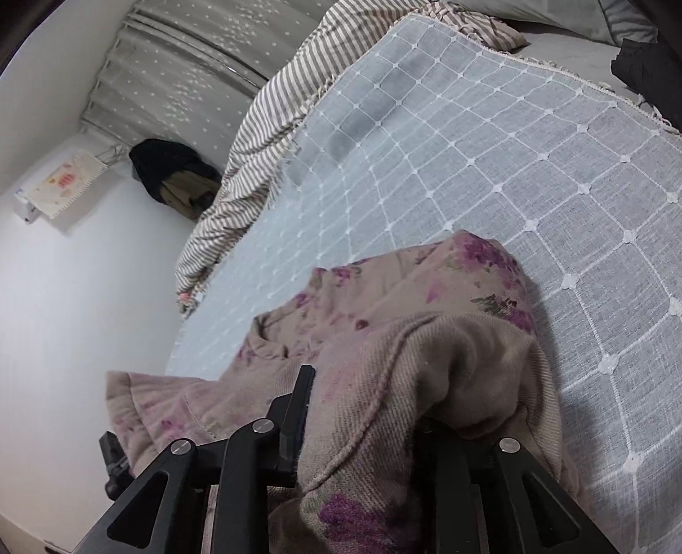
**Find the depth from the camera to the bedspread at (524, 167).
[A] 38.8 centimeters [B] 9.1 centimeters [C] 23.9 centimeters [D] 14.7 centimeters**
C

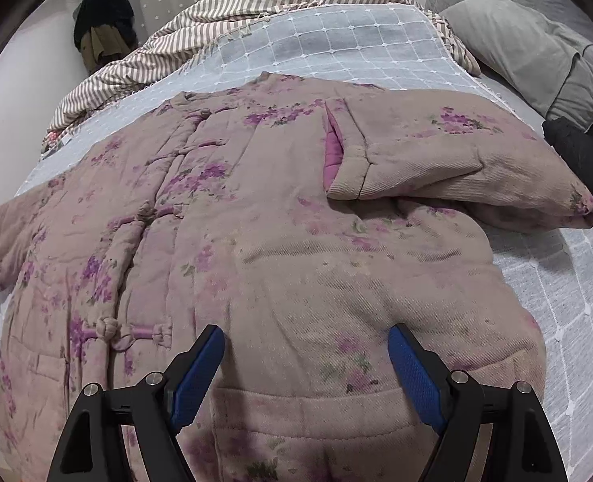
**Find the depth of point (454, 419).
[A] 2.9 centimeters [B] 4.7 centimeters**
B

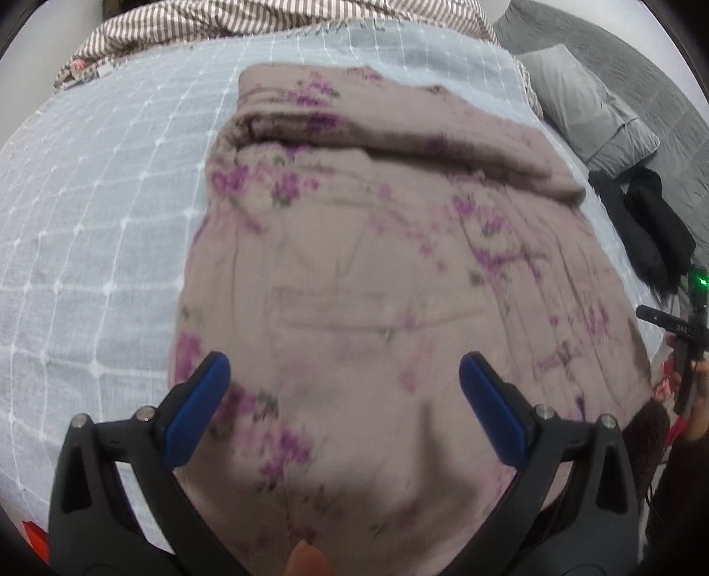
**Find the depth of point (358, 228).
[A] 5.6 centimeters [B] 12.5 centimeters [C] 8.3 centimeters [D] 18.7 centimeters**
D

